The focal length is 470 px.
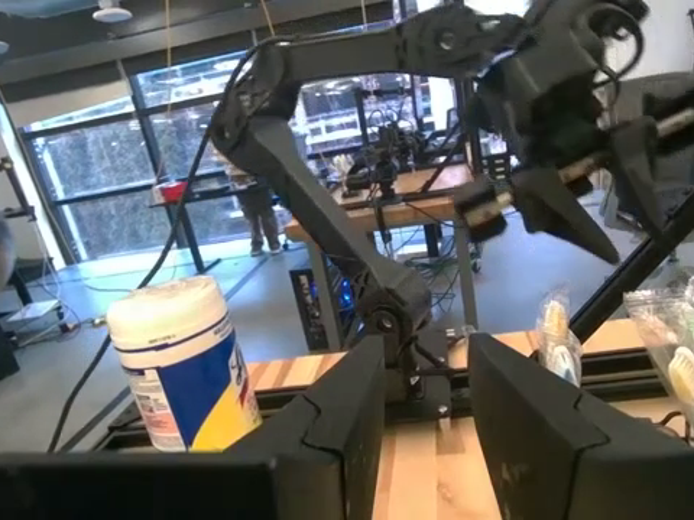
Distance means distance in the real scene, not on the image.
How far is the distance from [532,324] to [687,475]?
2.63 metres

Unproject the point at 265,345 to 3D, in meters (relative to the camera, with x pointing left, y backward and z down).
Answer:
(0.486, -2.874, 0.520)

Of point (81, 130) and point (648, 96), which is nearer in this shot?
point (648, 96)

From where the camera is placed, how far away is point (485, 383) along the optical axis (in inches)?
3.49

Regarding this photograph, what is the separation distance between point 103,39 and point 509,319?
15.301 feet

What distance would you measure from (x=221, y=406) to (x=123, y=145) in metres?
5.26

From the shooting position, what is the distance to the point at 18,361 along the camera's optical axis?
350.0 centimetres

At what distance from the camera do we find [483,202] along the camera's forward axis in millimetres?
331

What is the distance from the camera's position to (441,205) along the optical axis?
1718 millimetres

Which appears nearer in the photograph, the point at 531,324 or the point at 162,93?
the point at 531,324

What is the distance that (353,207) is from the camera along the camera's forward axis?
191.6 cm

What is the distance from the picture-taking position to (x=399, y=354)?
0.51m

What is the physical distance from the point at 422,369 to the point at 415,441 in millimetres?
92

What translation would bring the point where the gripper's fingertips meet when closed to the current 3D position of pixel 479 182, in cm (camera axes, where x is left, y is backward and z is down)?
(-7.8, -22.9, -7.7)

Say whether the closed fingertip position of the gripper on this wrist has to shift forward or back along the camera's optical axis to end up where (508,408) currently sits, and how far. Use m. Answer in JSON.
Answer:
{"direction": "back", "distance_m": 0.030}

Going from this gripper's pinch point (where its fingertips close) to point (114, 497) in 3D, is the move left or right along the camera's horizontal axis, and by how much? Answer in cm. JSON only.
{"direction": "left", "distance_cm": 3.7}

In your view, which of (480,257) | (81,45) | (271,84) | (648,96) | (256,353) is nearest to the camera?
(648,96)

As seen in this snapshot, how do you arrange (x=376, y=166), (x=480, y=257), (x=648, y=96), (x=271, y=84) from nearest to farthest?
(x=648, y=96), (x=271, y=84), (x=376, y=166), (x=480, y=257)

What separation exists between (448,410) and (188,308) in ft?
0.94

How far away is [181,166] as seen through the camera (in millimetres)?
4997

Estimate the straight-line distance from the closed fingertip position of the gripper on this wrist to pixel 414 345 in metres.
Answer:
0.43

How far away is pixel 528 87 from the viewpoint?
1.039ft

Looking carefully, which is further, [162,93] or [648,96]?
[162,93]

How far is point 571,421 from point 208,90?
5.14m

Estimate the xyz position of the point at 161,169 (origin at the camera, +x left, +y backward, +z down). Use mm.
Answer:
(1890, -4973, -926)

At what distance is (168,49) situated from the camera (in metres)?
4.63

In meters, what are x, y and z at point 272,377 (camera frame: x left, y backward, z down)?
(0.109, -0.705, 0.175)
